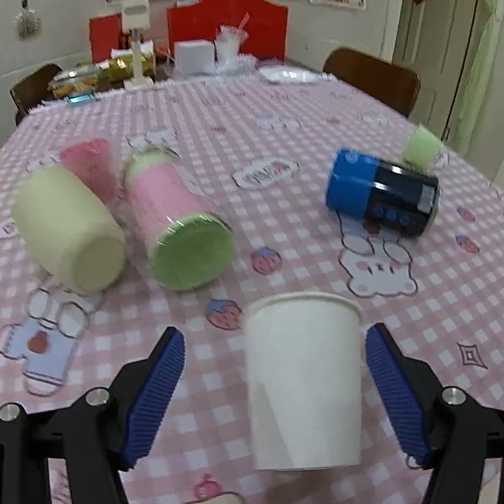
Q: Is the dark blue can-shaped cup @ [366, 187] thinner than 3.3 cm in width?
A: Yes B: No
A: B
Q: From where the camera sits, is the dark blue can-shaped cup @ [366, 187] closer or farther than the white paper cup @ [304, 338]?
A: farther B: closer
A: A
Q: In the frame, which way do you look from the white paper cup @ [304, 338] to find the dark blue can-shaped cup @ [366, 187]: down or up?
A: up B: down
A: A
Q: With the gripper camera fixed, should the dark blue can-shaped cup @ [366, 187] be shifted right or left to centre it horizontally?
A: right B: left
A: B
